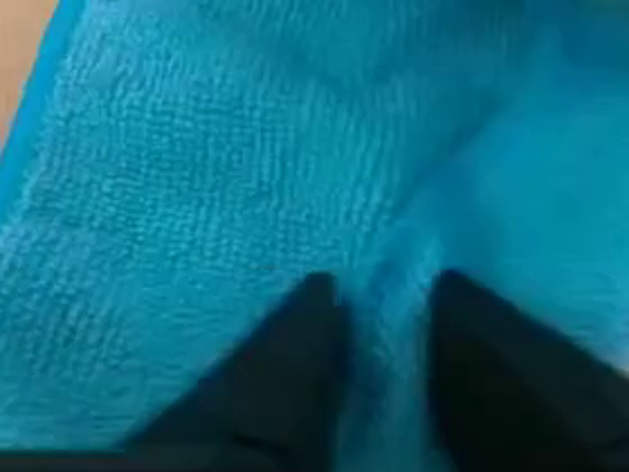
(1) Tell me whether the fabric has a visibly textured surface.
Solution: Yes, the fabric has a visibly ribbed, bumpy texture.
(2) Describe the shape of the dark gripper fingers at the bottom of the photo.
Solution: Tapered, narrowing toward the tips
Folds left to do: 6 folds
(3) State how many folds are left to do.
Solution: 6 folds
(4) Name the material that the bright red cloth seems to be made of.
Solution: The cloth is blue, not red; it looks like terry or microfiber
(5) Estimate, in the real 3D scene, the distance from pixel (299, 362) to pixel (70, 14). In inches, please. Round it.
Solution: They're about 4 inches apart.
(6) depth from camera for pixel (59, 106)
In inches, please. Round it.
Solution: Roughly 5 inches from the viewpoint.
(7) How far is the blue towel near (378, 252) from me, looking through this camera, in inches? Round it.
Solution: Estimated at 4 inches.
